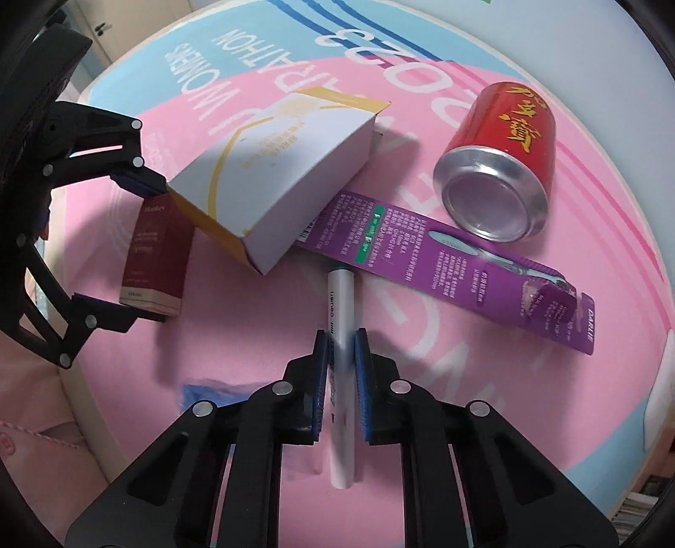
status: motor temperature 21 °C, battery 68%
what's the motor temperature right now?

the motor temperature is 21 °c.

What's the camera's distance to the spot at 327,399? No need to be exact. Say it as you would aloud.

twelve centimetres

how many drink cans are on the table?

just one

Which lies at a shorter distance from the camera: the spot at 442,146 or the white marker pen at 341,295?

the white marker pen at 341,295

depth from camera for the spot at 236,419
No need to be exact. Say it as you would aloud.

seven centimetres

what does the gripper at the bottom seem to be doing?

it seems to be picking up or placing a white marker pen.

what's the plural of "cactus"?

cacti or cactuses

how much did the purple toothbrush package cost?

can't tell from the photo

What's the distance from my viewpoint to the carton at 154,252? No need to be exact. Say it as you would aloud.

eleven centimetres

